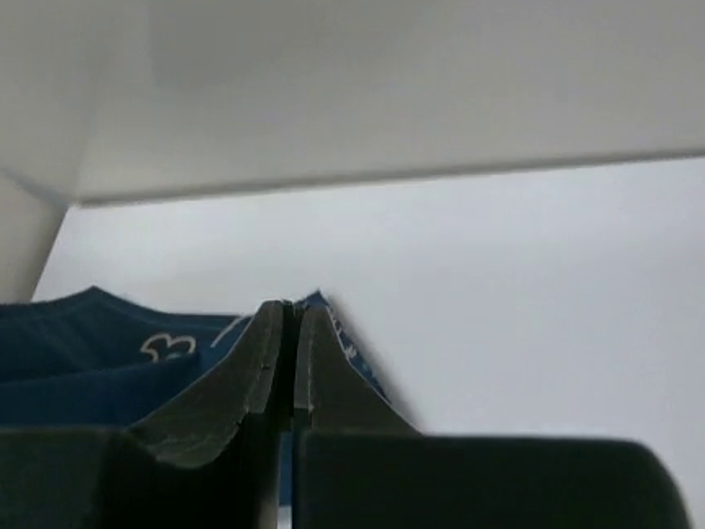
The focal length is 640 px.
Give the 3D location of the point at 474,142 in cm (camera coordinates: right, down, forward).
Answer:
(11.5, -11.7, 61.3)

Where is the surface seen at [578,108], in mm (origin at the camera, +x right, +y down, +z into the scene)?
(191, -132, 544)

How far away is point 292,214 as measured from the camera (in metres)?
0.72

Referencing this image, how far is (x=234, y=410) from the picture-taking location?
85 mm

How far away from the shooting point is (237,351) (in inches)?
4.35

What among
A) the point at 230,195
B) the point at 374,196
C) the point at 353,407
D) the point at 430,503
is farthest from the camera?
the point at 230,195

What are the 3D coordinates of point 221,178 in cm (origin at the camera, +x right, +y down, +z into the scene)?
(-15.7, -10.3, 75.5)

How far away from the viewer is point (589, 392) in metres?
0.52

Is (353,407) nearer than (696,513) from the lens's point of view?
Yes

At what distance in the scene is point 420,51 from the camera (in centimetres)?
50.5

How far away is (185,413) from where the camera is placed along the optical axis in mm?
83

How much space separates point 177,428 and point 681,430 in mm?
496

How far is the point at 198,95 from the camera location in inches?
23.75

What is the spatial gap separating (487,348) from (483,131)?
19.8cm

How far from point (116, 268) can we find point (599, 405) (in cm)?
57.3

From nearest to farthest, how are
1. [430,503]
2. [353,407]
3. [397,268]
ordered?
[430,503] → [353,407] → [397,268]

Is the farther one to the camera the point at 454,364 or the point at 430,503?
the point at 454,364

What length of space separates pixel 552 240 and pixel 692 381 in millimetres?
162

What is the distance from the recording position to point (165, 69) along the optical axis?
0.57 m

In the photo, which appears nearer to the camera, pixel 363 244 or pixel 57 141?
pixel 363 244

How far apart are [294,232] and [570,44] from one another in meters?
0.35

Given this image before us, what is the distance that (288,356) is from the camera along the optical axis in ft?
0.36

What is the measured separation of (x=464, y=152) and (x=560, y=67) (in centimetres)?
14.8
